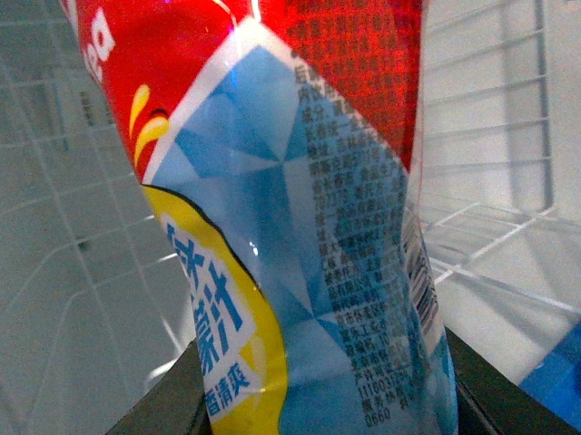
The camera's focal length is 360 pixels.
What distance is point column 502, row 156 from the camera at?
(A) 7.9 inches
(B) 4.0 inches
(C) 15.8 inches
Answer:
C
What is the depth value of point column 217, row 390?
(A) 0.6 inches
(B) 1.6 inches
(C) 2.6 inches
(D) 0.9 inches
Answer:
C
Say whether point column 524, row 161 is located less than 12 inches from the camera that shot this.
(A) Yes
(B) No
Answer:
B
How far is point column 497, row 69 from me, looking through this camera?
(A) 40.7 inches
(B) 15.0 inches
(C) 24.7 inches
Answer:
B
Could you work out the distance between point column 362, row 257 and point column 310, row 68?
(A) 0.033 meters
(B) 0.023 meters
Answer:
A
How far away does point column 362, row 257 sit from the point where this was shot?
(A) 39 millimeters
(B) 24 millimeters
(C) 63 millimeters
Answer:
C
